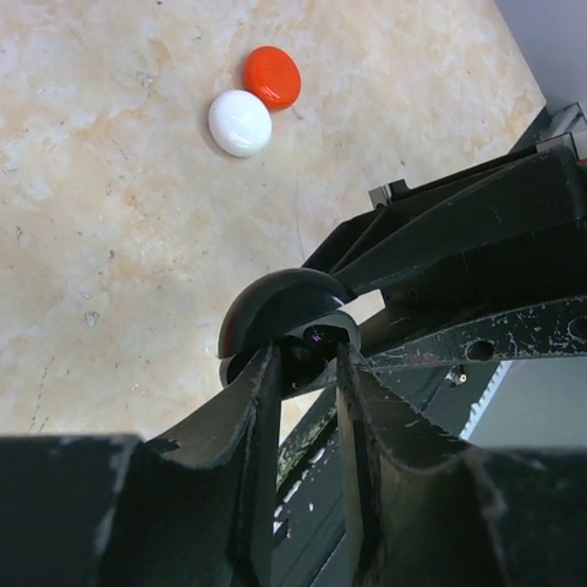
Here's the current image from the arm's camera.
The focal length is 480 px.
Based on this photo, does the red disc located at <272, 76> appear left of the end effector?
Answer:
yes
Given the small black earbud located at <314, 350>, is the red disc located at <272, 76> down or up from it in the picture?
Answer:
up
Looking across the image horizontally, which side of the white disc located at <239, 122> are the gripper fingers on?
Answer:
right
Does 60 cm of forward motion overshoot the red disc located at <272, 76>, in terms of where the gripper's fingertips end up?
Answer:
yes
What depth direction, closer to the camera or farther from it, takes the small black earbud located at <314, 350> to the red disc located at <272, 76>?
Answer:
farther
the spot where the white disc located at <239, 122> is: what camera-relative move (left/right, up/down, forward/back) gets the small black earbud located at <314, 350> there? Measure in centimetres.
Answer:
5.3 to the left, 14.4 up, 19.4 forward
